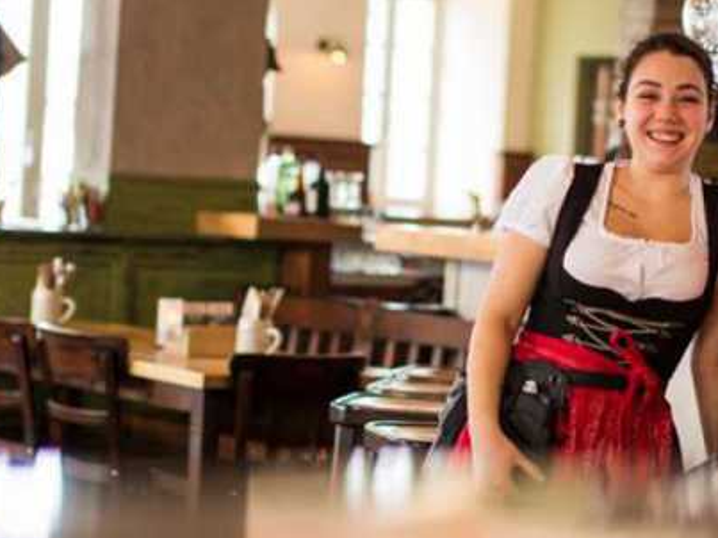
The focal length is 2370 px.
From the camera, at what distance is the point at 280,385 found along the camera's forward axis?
6.22m

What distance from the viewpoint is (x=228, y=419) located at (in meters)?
6.56

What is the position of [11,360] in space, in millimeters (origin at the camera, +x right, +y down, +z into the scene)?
(-1001, 265, 6948)

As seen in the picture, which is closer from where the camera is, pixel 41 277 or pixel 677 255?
pixel 677 255

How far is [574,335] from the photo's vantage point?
3.27m

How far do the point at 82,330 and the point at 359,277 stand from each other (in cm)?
810

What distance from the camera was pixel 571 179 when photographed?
3.29 m

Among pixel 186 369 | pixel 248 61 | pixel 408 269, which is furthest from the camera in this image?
pixel 408 269

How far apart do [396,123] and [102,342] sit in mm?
14692

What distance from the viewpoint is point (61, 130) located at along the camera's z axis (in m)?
18.8

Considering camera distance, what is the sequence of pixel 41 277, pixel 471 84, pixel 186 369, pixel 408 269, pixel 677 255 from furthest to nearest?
pixel 471 84 > pixel 408 269 > pixel 41 277 > pixel 186 369 > pixel 677 255

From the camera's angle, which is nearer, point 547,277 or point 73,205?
point 547,277

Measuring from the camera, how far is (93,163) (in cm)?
915

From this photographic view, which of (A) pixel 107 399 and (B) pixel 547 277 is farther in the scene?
(A) pixel 107 399

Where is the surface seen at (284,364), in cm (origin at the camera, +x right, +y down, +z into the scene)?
(-19, 25, 620)

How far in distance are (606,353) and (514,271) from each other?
0.17 meters

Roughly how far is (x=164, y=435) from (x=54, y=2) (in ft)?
35.4

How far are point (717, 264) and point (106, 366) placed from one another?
3.57 m

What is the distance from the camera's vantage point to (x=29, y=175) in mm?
18660

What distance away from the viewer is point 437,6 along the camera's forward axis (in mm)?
21401

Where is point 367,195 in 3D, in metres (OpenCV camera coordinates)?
(0.07, -0.59, 18.85)

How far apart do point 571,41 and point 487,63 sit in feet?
2.53

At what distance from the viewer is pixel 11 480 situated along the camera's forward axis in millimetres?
709
